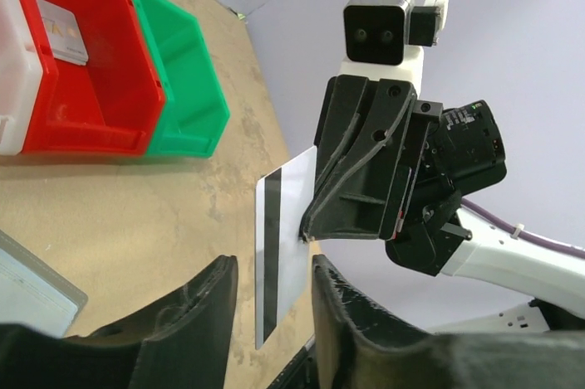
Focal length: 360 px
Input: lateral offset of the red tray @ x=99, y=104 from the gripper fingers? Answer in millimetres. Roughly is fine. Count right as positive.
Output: -194
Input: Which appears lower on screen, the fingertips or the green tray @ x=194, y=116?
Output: the fingertips
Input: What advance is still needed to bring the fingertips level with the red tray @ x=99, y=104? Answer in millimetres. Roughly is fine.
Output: 245
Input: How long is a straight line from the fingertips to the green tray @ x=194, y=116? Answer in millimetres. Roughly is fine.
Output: 355
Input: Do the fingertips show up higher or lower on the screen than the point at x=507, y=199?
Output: lower
